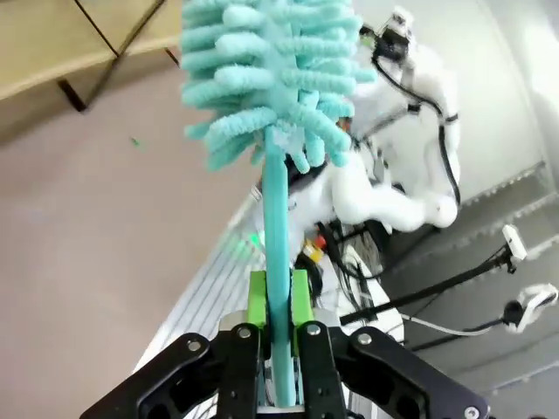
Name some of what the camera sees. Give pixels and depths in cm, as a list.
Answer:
- teal duster [272,78]: 10.2 cm

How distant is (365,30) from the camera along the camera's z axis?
73.3 cm

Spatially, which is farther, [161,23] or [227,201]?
[227,201]

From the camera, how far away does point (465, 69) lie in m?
2.827

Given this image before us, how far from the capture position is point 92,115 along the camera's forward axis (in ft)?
1.809

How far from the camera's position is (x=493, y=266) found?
19.10 inches

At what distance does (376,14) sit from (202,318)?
3371 millimetres

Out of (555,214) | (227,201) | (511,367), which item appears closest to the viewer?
(227,201)

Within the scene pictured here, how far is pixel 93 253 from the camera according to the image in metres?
0.461

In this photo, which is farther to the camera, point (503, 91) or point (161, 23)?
point (503, 91)

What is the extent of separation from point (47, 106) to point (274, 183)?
0.598m

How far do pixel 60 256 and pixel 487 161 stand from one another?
165.53 inches

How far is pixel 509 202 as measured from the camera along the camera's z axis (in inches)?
124.05

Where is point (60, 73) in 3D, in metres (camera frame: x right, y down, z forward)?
(-0.316, -0.202, 0.346)

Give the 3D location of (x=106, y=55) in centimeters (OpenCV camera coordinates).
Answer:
(-29.0, -26.5, 42.6)

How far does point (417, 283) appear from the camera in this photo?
130.51 inches

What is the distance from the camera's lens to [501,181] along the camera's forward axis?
134.67 inches

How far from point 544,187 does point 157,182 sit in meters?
4.111
